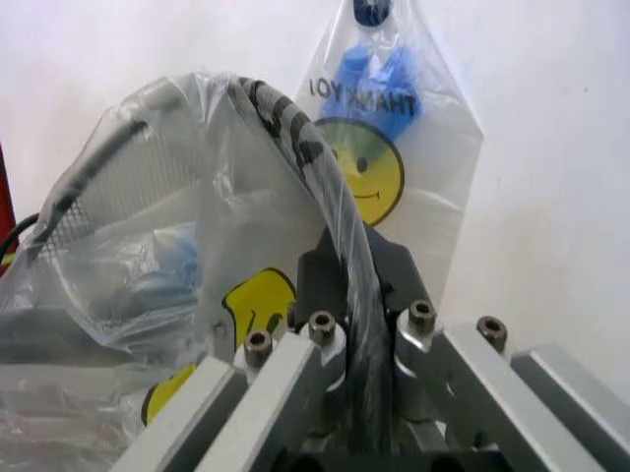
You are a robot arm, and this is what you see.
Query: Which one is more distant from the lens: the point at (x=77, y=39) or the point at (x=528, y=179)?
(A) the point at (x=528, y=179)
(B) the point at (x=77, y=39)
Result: B
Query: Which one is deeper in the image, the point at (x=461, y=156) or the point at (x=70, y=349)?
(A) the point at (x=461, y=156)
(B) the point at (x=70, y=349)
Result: A
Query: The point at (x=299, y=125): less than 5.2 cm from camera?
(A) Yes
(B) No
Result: B
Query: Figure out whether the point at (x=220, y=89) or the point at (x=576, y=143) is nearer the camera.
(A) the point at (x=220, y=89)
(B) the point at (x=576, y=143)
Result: A
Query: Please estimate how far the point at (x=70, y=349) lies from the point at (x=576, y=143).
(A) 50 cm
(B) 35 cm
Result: A
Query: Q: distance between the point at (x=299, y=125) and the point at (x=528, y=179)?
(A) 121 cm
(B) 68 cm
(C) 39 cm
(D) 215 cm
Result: C
